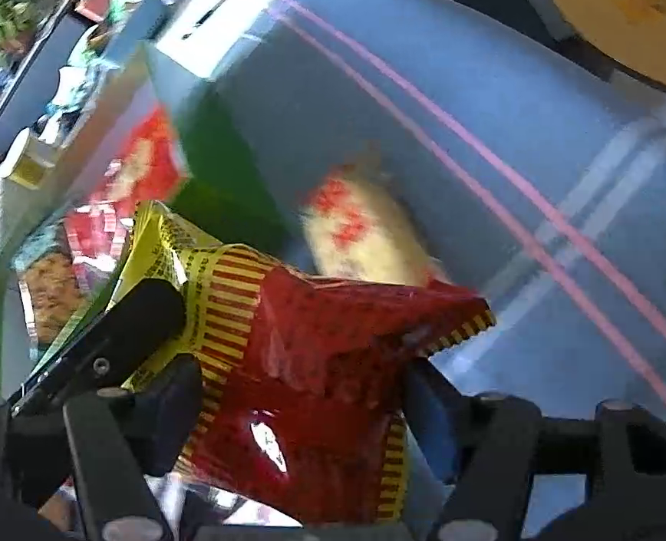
<question>Where along the depth axis is the surface at (288, 93), counting from the camera, in centimeters? Roughly is fine.</question>
<answer>The depth is 34 centimetres.</answer>
<question>Where along the depth axis is the surface at (628, 248), counting from the camera, in centimeters? Roughly is fine.</question>
<answer>The depth is 17 centimetres.</answer>
<question>Where along the depth axis is the surface at (474, 188), counting from the camera, in centimeters? Roughly is fine.</question>
<answer>The depth is 23 centimetres.</answer>
<question>Where along the depth axis is the surface at (262, 476), counting from the camera, in centimeters? Roughly is fine.</question>
<answer>The depth is 12 centimetres.</answer>
<question>Where along the depth axis is the surface at (57, 198), counting from the camera, in centimeters? Roughly is fine.</question>
<answer>The depth is 43 centimetres.</answer>
<question>Where along the depth axis is the surface at (583, 276), counting from the camera, in centimeters? Roughly is fine.</question>
<answer>The depth is 18 centimetres.</answer>
<question>Work out how far the surface at (282, 348) is from the camera's viewpoint. (in centimeters) Roughly is fine.</question>
<answer>The surface at (282, 348) sits about 12 centimetres away.</answer>
<question>What's the 3D distance the surface at (288, 93) to the surface at (583, 276), in centimeters? Roughly is fine.</question>
<answer>Straight line: 22 centimetres.</answer>
